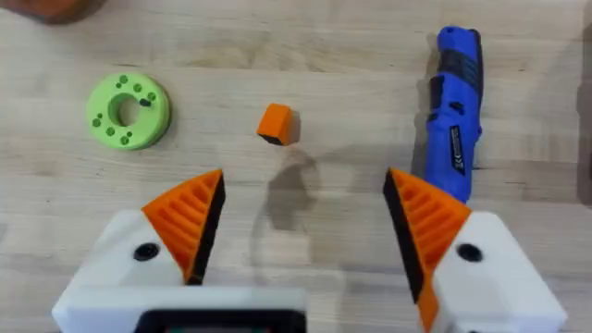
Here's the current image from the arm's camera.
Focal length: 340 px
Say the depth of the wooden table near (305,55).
I'd say 15.5 in.
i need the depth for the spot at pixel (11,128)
The spot at pixel (11,128) sits about 15.9 in away.
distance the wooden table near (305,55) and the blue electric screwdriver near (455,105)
I'd say 6.8 in.
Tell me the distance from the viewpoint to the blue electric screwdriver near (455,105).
Depth: 13.8 in.
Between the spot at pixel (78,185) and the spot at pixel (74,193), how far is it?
I'd say 0.4 in.
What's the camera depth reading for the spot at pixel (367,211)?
Maybe 15.1 in.
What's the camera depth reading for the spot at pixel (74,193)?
Estimated at 15.6 in.
